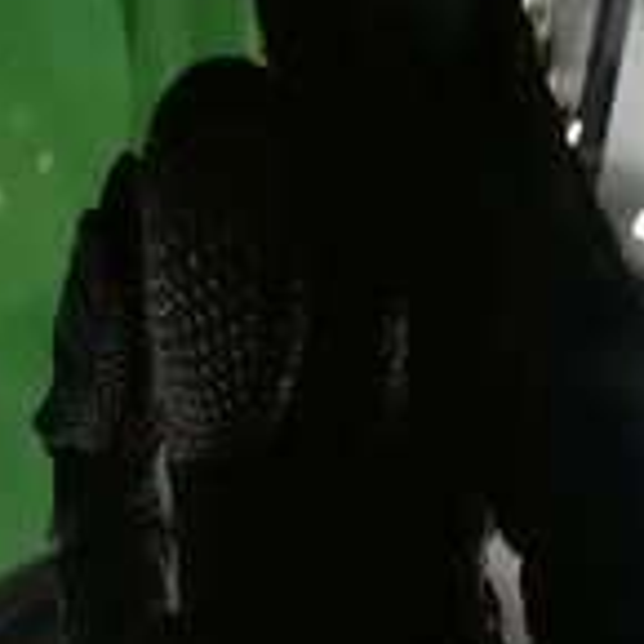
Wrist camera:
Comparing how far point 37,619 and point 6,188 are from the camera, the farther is point 37,619.
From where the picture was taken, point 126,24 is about 116 cm away.
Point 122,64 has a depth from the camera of 117 cm.
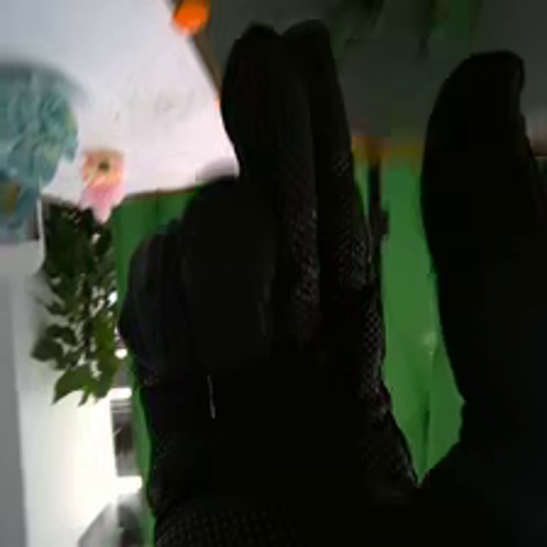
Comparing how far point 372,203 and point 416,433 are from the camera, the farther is point 416,433.
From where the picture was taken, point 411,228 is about 129 cm away.
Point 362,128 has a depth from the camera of 31 cm.
